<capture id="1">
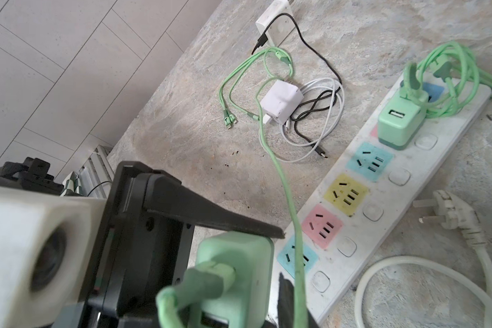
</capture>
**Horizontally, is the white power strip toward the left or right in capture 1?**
Right.

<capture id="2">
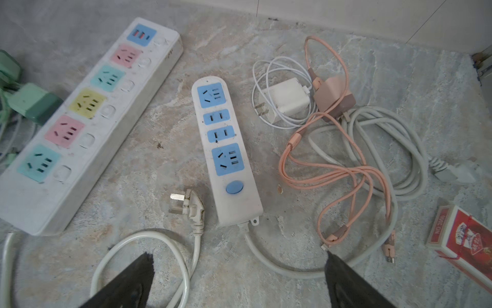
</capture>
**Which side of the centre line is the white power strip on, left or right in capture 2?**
Left.

